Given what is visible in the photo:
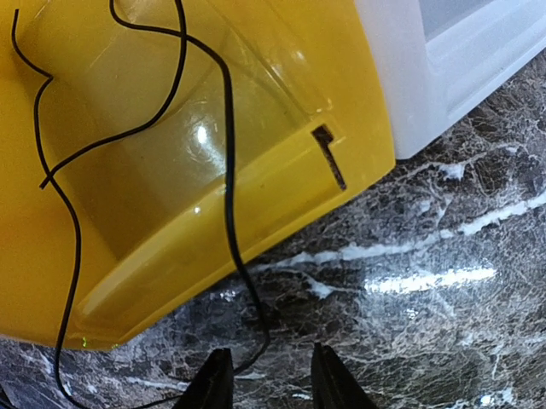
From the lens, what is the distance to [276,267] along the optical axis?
11.2 cm

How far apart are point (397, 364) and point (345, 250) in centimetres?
6.5

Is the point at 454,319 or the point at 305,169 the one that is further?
the point at 454,319

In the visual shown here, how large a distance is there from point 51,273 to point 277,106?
3.94 inches

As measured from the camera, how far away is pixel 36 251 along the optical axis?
8.0cm

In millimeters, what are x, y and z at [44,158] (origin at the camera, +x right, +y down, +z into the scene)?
(-106, -23, 111)

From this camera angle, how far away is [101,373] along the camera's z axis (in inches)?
5.44

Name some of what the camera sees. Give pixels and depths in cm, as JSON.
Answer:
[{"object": "yellow bin", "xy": [128, 221], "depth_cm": 11.4}]

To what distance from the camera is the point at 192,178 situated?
0.353 ft

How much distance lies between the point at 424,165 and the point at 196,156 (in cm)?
8.6

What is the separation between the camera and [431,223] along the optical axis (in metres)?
0.10

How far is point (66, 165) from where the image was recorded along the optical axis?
0.11 m

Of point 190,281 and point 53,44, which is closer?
point 190,281

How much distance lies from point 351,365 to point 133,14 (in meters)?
0.18

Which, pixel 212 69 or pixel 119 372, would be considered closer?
pixel 212 69

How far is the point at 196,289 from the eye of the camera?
3.21 inches

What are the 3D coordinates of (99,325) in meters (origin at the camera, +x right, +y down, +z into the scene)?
(-0.054, 0.039, 0.079)

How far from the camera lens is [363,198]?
0.341 ft
